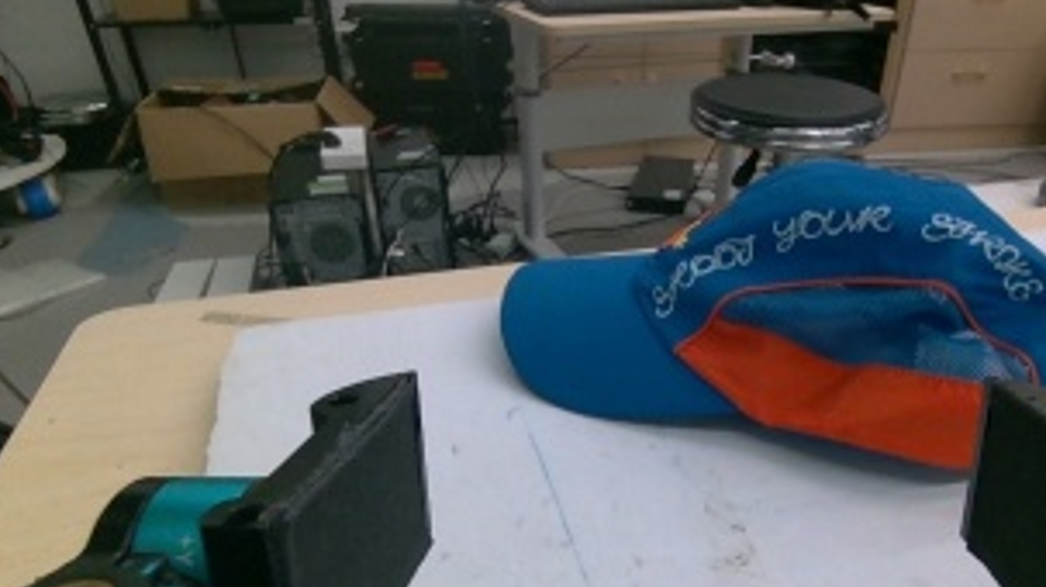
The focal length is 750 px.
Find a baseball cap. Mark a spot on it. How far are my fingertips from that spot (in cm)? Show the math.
Where the fingertips would meet: at (689, 432), depth ≈ 11.4 cm
Baseball cap: at (819, 319), depth ≈ 31.5 cm
Ahead = object depth - fingertip depth = 31.5 - 11.4 = 20.1 cm
Right of the fingertips ≈ 7.2 cm
Down from the fingertips ≈ -3.4 cm
Straight-line distance = √(ahead² + right² + down²) = √(20.1² + 7.2² + (-3.4)²) = 21.6 cm
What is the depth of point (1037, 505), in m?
0.090
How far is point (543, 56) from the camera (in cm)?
172.3
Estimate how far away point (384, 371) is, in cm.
36.9
